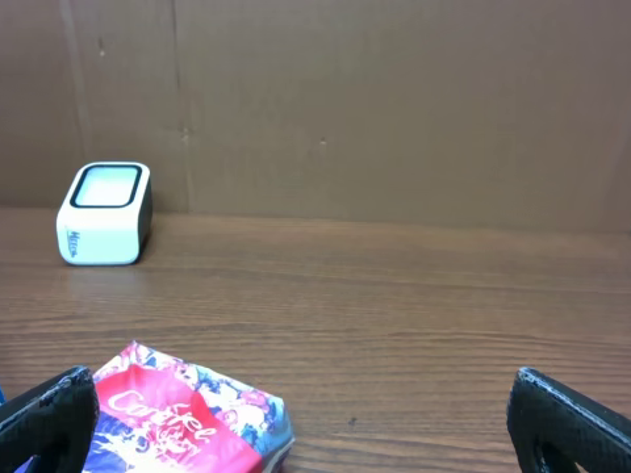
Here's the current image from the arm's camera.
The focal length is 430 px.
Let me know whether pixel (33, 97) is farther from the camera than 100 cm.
no
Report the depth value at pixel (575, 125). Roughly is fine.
about 57 cm
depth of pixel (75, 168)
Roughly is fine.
about 61 cm
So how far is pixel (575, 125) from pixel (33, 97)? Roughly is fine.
about 73 cm
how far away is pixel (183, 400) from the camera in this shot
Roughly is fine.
about 24 cm
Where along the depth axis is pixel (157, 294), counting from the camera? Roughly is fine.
about 44 cm
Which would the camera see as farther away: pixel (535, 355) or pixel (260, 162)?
pixel (260, 162)
